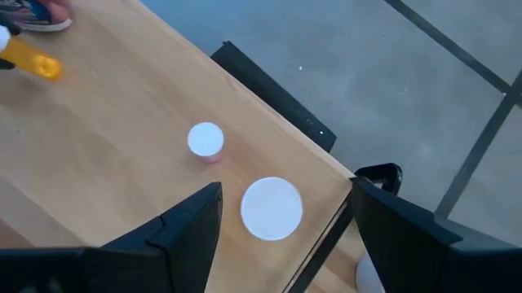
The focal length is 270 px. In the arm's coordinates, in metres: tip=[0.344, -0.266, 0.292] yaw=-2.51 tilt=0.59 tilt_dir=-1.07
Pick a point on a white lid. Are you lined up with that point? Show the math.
White lid: at (271, 203)
Going straight down, the gripper lands at: (270, 198)
Error right in the picture: about 0.001 m
Error up in the picture: about -0.004 m
Picture right, in the arm's axes = (cos(yaw), sin(yaw)) = (cos(-2.51), sin(-2.51)) = (-0.807, -0.590)
Picture up, in the arm's axes = (-sin(yaw), cos(yaw)) = (0.590, -0.807)
Move = error right * picture right + error up * picture up = 0.001 * (-0.807, -0.590) + (-0.004) * (0.590, -0.807) = (-0.003, 0.003) m
Goal = tip + move = (0.344, -0.266) + (-0.003, 0.003) = (0.341, -0.263) m
Distance to move = sqrt((-0.003)^2 + 0.003^2) = 0.004 m
Lined up (within 0.02 m)? 0.004 < 0.02, so yes
